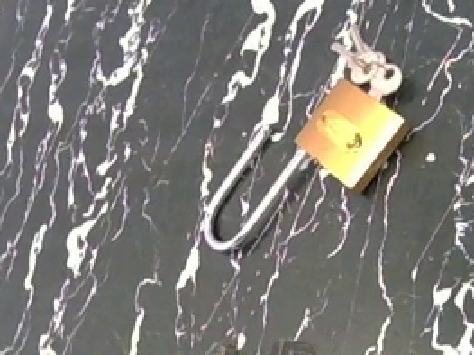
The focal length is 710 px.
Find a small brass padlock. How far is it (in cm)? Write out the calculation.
Location: (354, 132)
Opposite edges: (326, 169), (377, 101)
Size in pixels = sqrt((377 - 326)^2 + (169 - 101)^2) = 85 px
Physical size: about 4.4 cm
Distance from the camera = focal length * physical size / size in pixels = 710 * 4.4 / 85 = 36.8 cm
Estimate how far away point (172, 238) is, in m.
0.465
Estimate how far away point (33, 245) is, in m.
0.563
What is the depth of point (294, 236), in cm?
40.3
